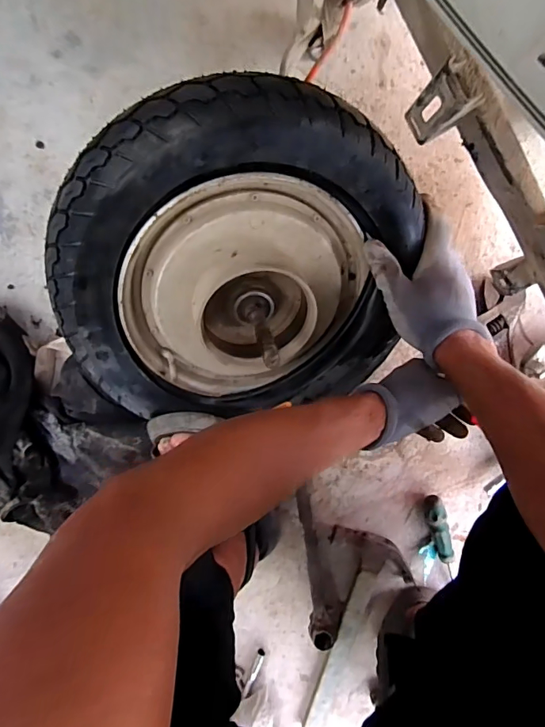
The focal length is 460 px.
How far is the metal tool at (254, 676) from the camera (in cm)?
68.6
